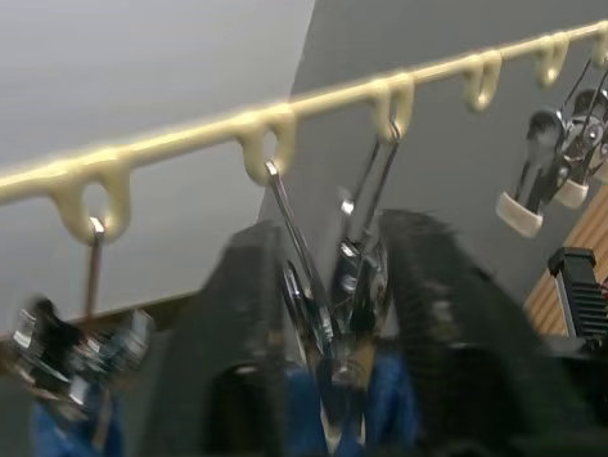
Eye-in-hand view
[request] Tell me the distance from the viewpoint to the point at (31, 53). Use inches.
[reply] 27.2 inches
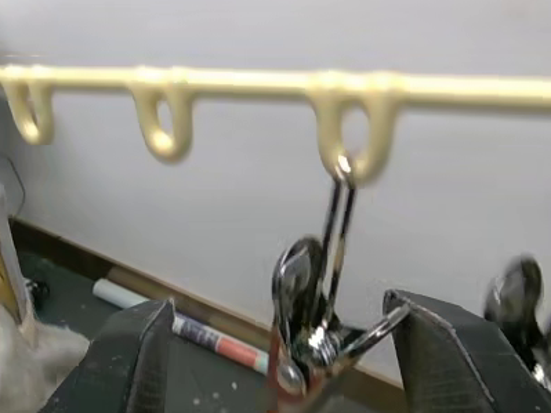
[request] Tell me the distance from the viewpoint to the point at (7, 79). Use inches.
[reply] 4.5 inches
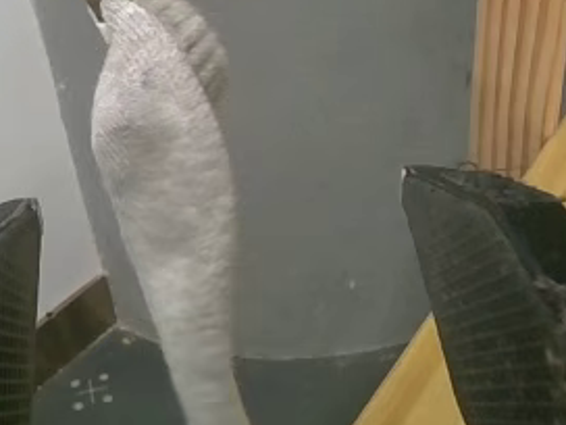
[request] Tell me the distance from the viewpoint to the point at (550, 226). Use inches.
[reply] 3.3 inches
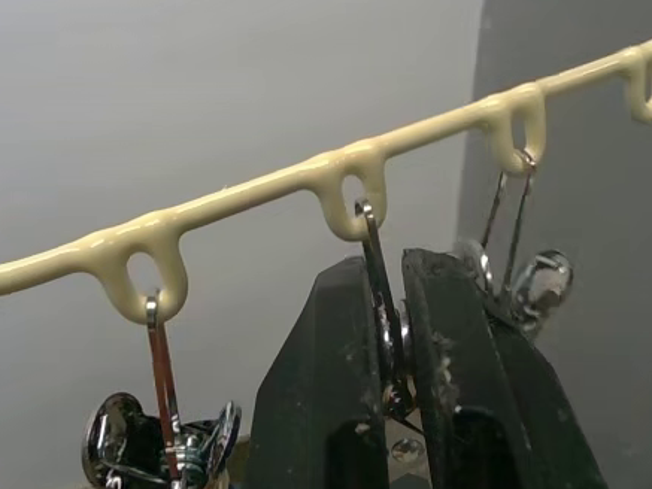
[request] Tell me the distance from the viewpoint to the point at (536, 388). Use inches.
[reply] 2.7 inches
